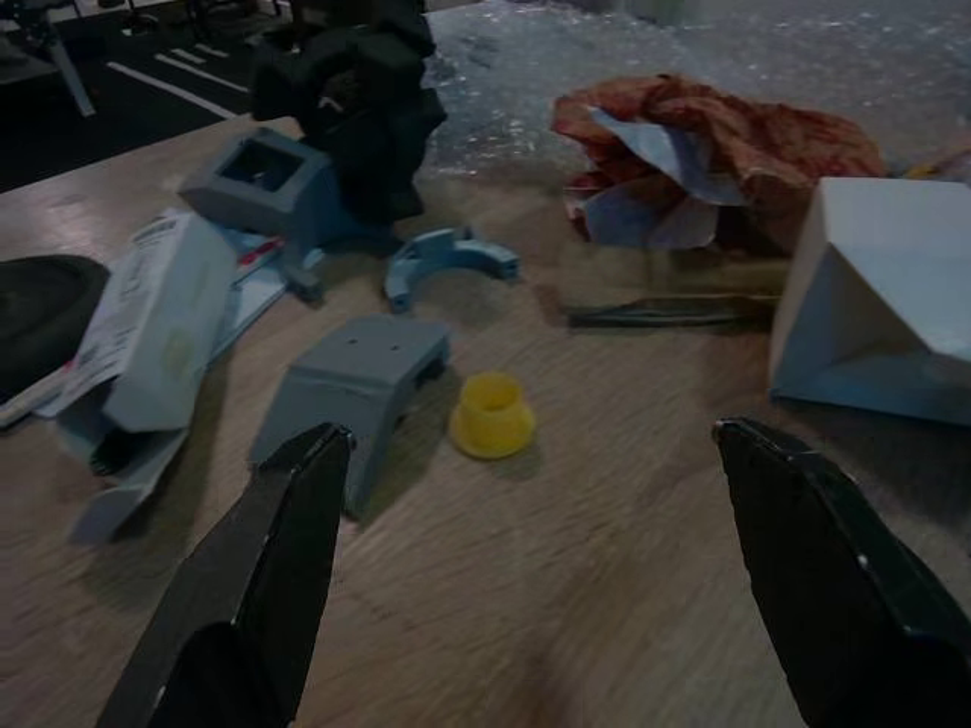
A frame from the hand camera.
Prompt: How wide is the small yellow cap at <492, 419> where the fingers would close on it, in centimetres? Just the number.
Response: 2.9

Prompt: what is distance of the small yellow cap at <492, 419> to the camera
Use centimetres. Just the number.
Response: 20.8

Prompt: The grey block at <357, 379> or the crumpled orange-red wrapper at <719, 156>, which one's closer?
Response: grey block

